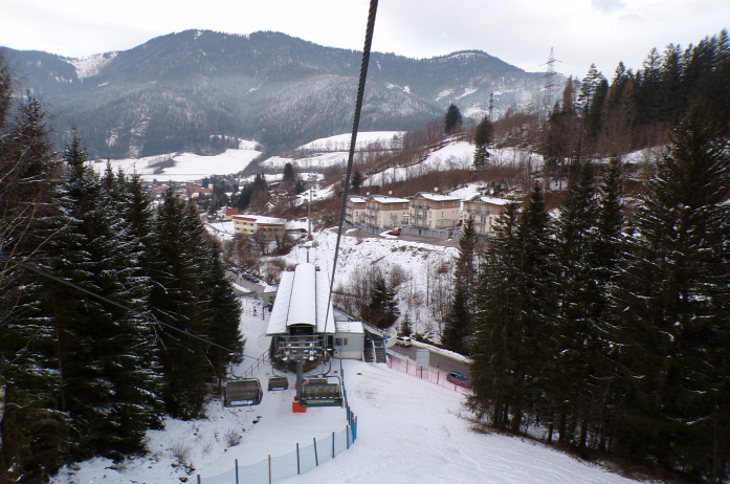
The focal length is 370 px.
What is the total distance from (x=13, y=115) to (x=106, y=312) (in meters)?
6.07

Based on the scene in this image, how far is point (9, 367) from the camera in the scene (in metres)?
8.46

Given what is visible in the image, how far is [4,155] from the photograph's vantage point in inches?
308

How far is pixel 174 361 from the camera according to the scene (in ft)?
55.6

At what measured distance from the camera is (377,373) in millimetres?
25859

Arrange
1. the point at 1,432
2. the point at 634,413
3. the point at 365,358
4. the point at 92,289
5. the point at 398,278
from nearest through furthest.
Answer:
the point at 1,432 → the point at 92,289 → the point at 634,413 → the point at 365,358 → the point at 398,278

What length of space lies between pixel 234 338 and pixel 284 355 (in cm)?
366

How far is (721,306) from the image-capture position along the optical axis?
40.3 feet

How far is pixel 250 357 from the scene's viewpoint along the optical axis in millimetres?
28341

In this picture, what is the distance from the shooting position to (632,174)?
2038 inches

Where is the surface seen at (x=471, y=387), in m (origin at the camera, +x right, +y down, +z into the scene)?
(5.62, 7.64, 19.26)

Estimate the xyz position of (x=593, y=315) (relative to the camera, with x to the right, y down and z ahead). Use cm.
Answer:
(985, 319, 1578)

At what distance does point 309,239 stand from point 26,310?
64.3 meters

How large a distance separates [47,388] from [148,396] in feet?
14.3

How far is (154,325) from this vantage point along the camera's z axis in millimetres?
15841

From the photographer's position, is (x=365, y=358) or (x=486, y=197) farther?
(x=486, y=197)

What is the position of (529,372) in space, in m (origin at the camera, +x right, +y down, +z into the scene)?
(7.61, 6.03, 16.93)

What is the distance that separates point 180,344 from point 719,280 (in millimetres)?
20958

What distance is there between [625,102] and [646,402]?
218ft

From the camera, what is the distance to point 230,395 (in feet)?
64.0

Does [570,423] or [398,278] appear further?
[398,278]

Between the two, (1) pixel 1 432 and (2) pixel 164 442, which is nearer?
(1) pixel 1 432

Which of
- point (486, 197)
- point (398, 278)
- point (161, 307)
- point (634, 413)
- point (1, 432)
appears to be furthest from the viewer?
point (486, 197)
